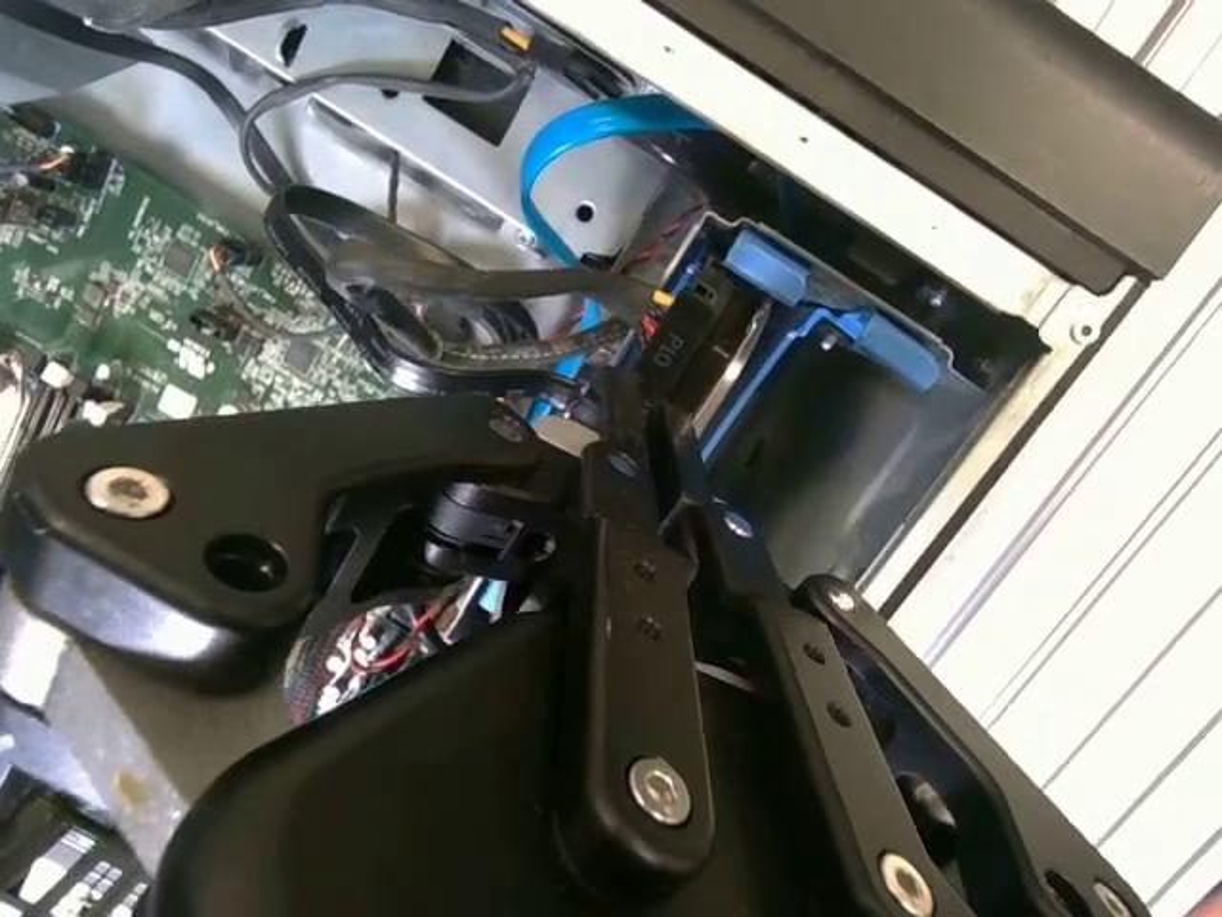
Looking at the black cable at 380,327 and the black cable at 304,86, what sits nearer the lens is the black cable at 380,327.
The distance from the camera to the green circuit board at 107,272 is 0.304m.
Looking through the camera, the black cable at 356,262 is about 0.156m away.
